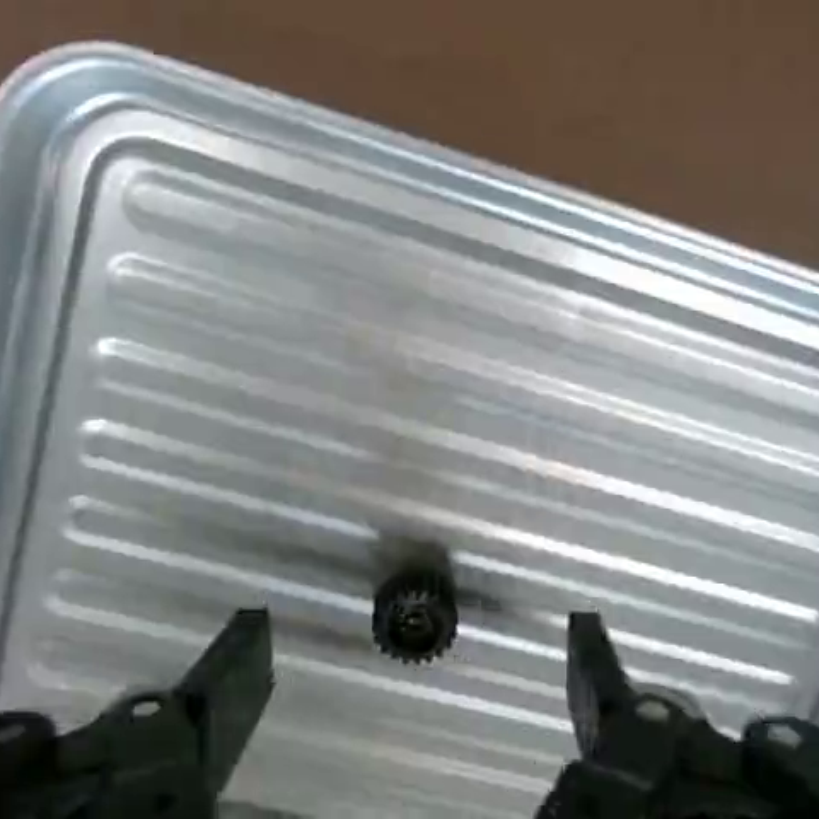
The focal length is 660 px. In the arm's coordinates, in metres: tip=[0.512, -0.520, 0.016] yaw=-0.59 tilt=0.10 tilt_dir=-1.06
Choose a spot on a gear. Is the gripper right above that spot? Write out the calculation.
Gear: at (413, 621)
Where the gripper would land: (421, 623)
Gap right in the picture: about -0.001 m
Gap up in the picture: about 0.000 m
Picture right, in the arm's axes = (cos(yaw), sin(yaw)) = (cos(-0.59), sin(-0.59)) = (0.831, -0.556)
Picture up, in the arm's axes = (-sin(yaw), cos(yaw)) = (0.556, 0.831)
Move = gap right * picture right + gap up * picture up = -0.001 * (0.831, -0.556) + 0.000 * (0.556, 0.831) = (-0.001, 0.001) m
Goal = tip + move = (0.512, -0.520) + (-0.001, 0.001) = (0.511, -0.519) m
Length of the move = sqrt((-0.001)^2 + 0.001^2) = 0.001 m
Lined up (within 0.02 m)? 0.001 < 0.02, so yes
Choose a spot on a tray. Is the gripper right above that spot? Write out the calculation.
Tray: at (270, 340)
Where the gripper would land: (421, 623)
Gap right in the picture: about -0.034 m
Gap up in the picture: about 0.069 m
Picture right, in the arm's axes = (cos(yaw), sin(yaw)) = (cos(-0.59), sin(-0.59)) = (0.831, -0.556)
Picture up, in the arm's axes = (-sin(yaw), cos(yaw)) = (0.556, 0.831)
Move = gap right * picture right + gap up * picture up = -0.034 * (0.831, -0.556) + 0.069 * (0.556, 0.831) = (0.010, 0.076) m
Goal = tip + move = (0.512, -0.520) + (0.010, 0.076) = (0.522, -0.444) m
Length of the move = sqrt(0.010^2 + 0.076^2) = 0.077 m
Lined up (within 0.02 m)? 0.077 >= 0.02, so no
